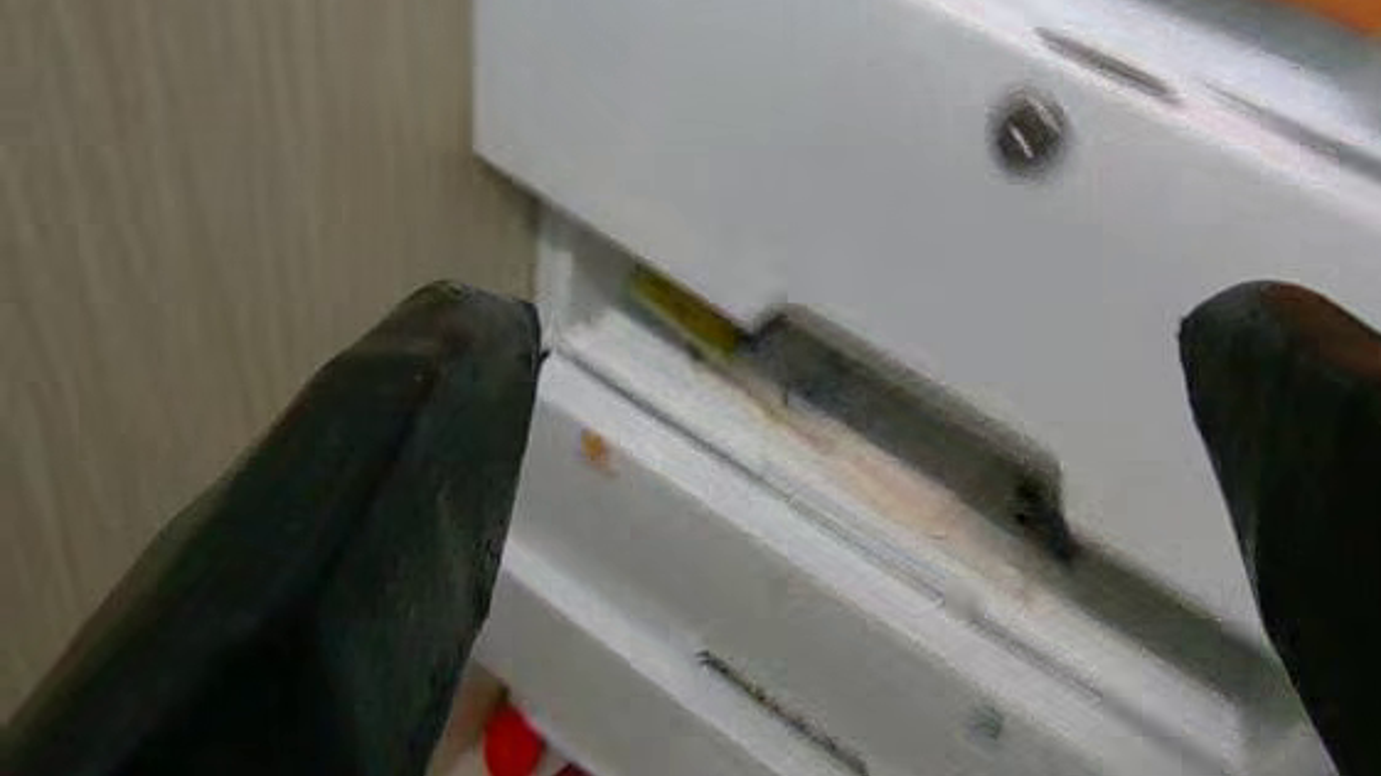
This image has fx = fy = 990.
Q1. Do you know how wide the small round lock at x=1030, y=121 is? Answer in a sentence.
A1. The physical width of the small round lock at x=1030, y=121 comes out to 0.017 meters.

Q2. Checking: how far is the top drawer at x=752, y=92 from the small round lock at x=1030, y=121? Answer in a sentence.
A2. The top drawer at x=752, y=92 and the small round lock at x=1030, y=121 sit about 0.087 meters from each other.

